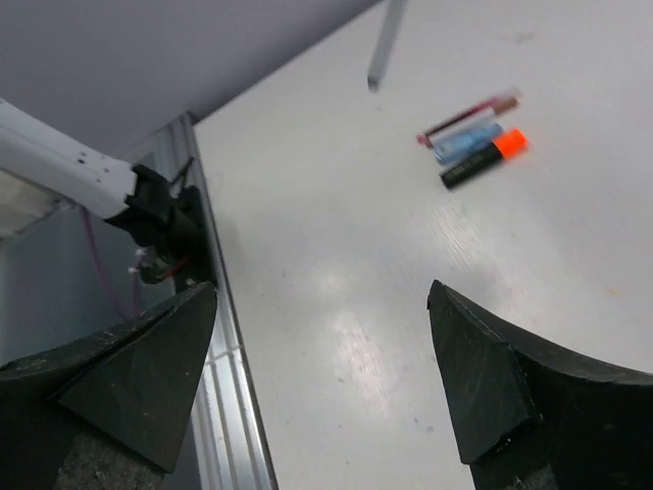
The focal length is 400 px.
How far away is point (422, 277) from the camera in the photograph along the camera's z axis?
46.7cm

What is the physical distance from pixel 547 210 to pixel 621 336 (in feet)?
0.477

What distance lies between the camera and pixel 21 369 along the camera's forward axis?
0.236ft

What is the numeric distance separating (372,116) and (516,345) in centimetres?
55.1

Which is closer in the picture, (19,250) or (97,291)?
(97,291)

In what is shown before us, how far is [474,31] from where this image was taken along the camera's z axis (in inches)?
23.00

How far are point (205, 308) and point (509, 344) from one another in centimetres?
9.9

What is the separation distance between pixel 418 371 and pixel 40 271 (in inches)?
29.68

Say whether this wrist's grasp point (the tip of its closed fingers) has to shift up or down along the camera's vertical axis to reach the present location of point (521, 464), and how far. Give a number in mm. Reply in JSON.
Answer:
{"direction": "down", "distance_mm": 24}

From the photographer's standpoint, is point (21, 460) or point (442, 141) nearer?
point (21, 460)

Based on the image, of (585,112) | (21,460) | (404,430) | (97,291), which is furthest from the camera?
(97,291)

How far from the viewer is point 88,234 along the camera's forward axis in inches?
28.97

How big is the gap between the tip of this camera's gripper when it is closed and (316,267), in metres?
0.381

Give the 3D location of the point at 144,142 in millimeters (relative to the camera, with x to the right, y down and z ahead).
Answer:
(-381, -202, 801)

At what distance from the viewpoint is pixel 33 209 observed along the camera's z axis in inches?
32.20

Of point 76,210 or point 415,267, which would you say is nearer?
point 415,267

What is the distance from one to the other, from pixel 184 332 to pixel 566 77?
55.6 cm

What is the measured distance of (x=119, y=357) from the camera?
3.38 inches

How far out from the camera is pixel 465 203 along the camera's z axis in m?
0.482

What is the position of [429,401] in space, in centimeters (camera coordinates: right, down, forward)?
(9.8, 16.3, 41.1)

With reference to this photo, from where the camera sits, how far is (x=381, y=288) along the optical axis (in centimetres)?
48.2

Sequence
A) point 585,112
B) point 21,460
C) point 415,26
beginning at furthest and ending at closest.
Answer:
point 415,26, point 585,112, point 21,460

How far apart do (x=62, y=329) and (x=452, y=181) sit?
0.678 metres

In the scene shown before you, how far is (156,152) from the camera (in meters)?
0.773

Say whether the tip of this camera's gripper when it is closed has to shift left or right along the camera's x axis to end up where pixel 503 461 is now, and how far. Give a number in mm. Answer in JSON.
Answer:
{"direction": "right", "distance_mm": 41}

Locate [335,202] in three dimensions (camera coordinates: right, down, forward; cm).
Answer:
(0.2, -5.6, 56.1)

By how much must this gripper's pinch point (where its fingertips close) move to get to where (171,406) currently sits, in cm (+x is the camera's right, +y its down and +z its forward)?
(-4.0, 2.8, -3.7)
